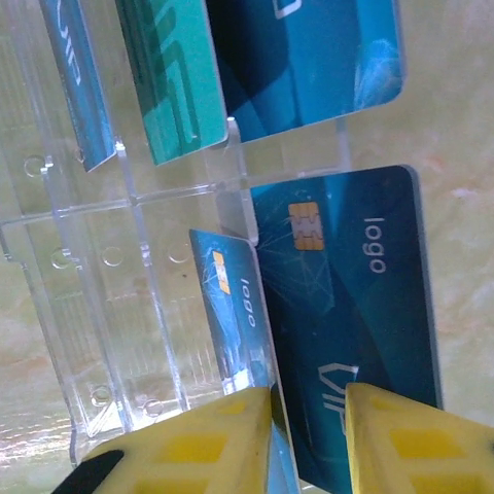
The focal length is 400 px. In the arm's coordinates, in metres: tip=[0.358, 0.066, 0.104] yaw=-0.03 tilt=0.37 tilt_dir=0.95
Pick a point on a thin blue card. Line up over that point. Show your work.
Thin blue card: pixel (232, 309)
Spot straight below the gripper: (302, 391)
Gap right in the image ≈ -0.016 m
Gap up in the image ≈ 0.018 m
Image right, in the arm's axes = (cos(yaw), sin(yaw)) = (cos(-0.03), sin(-0.03)) = (1.000, -0.030)
Image up, in the arm's axes = (-sin(yaw), cos(yaw)) = (0.030, 1.000)
Move = gap right × image right + gap up × image up = -0.016 × (1.000, -0.030) + 0.018 × (0.030, 1.000) = (-0.015, 0.018) m
Goal = tip + move = (0.358, 0.066) + (-0.015, 0.018) = (0.343, 0.084) m
Distance to move = √((-0.015)² + 0.018²) = 0.023 m
Lined up before the move (within 0.02 m)? 0.023 ≥ 0.02, so no
